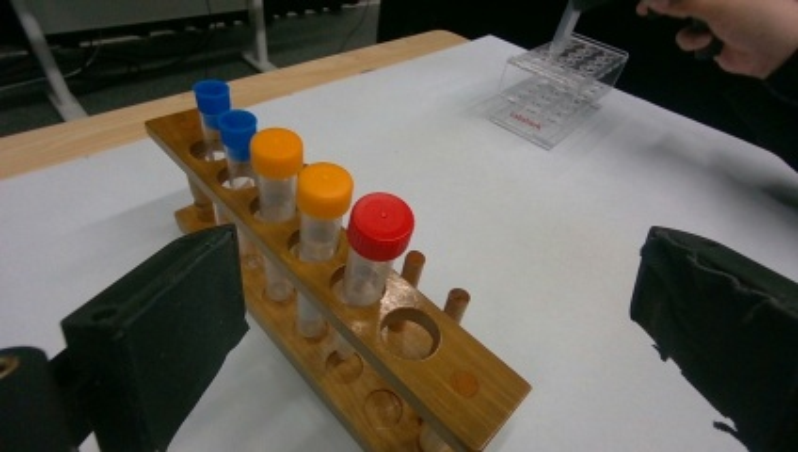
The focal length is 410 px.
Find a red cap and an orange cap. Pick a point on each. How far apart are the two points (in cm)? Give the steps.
Red cap: at (381, 215), depth ≈ 13.2 cm
Orange cap: at (324, 185), depth ≈ 15.0 cm
Difference across the image ≈ 2.4 cm
Depth difference = 15.0 − 13.2 = 1.8 cm
Distance = √(difference across the image² + depth difference²) = √(2.4² + 1.8²) = 3.0 cm
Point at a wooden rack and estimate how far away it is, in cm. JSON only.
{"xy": [422, 371], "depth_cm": 14.4}
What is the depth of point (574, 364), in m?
0.25
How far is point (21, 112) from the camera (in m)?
1.37
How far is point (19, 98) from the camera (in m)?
1.42
